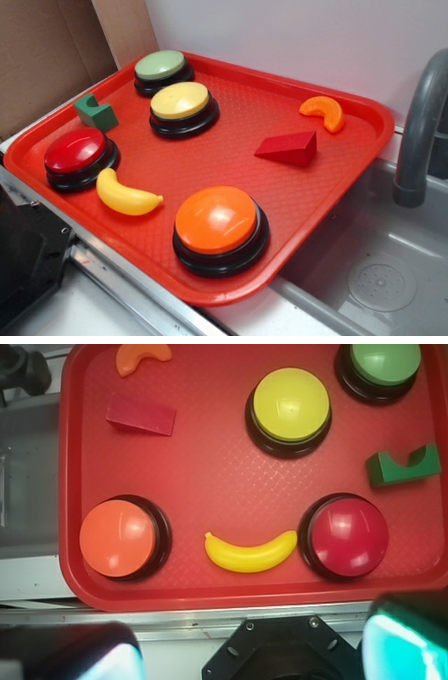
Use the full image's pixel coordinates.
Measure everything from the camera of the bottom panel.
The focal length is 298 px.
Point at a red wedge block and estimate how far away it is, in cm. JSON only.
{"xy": [142, 417], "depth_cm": 29.2}
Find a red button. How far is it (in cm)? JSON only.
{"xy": [347, 535], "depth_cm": 26.0}
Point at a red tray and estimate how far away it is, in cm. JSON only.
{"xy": [218, 468], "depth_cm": 29.9}
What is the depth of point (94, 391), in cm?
30.4
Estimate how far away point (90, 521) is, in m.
0.263
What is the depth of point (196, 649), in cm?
30.1
